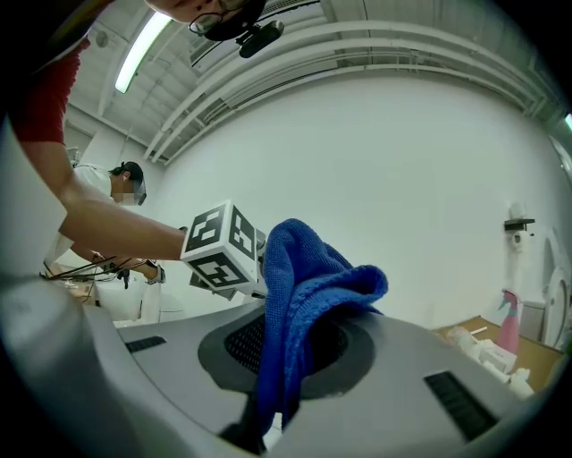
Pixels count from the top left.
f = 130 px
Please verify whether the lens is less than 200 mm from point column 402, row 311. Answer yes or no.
No
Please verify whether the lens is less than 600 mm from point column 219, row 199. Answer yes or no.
No
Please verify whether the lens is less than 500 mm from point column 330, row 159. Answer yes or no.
No
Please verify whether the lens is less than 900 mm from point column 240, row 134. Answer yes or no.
No
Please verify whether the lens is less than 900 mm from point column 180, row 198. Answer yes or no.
No
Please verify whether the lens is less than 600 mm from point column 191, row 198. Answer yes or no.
No
